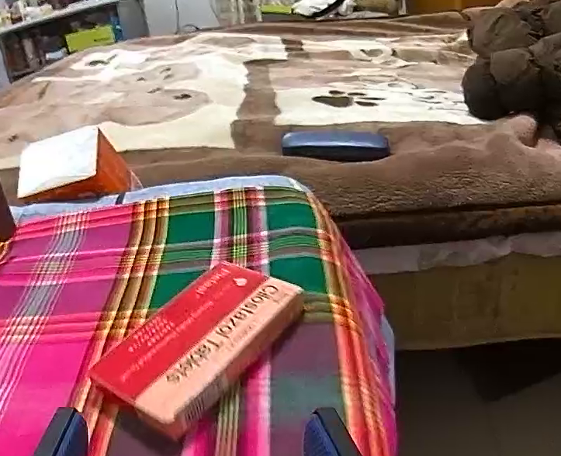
How far would I have to move to get from the surface at (506, 11) to the red box at (202, 349) in a straight line? Answer in centimetres. Answer in JSON.
Answer:
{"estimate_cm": 93.7}
Is there a bed in this image? Answer in JSON.
Answer:
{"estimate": true}
need distance the surface at (238, 343) to the surface at (316, 202)
Answer in centimetres. Answer in JSON.
Answer:
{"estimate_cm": 17.8}
